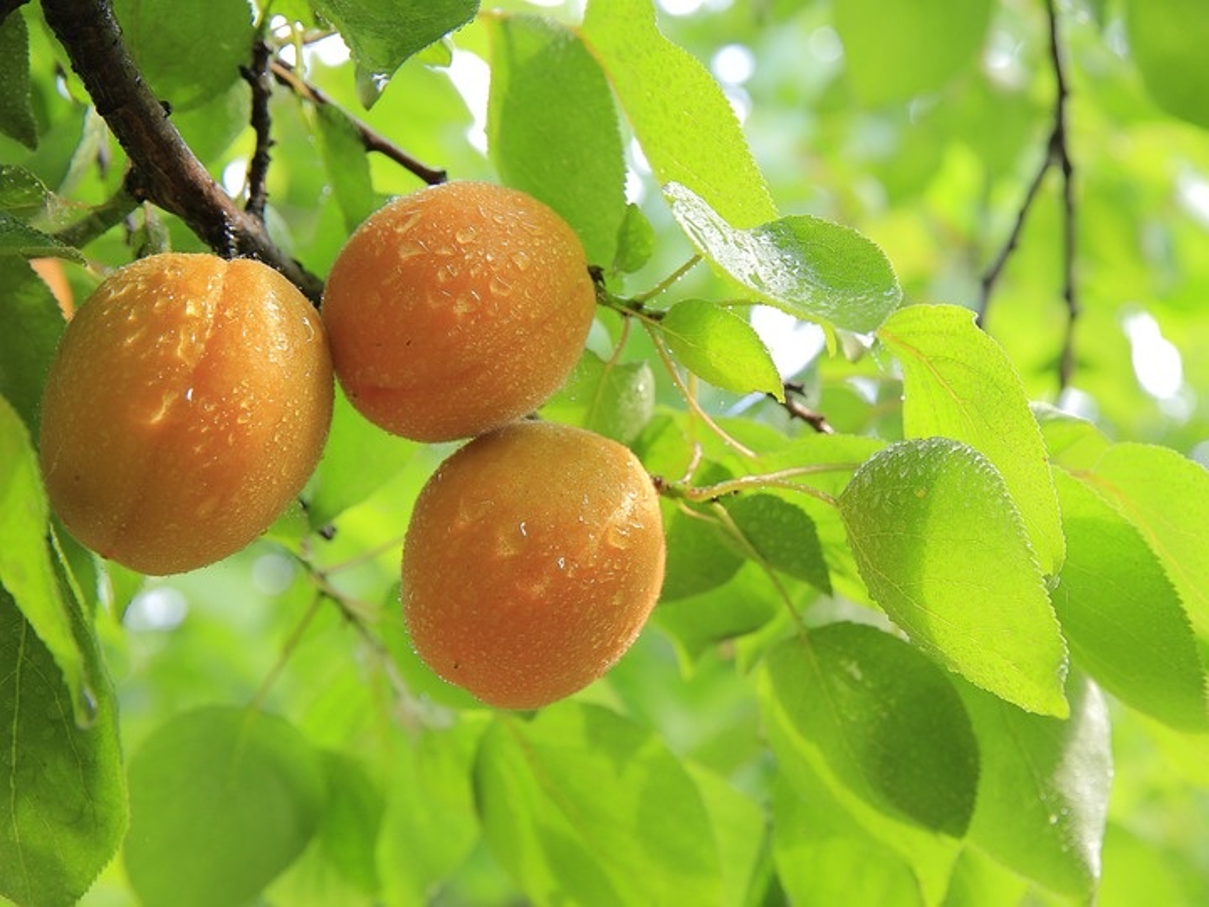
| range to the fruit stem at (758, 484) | 319 mm |
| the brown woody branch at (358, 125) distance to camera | 353 mm |
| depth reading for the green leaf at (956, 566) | 271 mm |
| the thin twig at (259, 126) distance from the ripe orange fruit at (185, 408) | 84 mm |
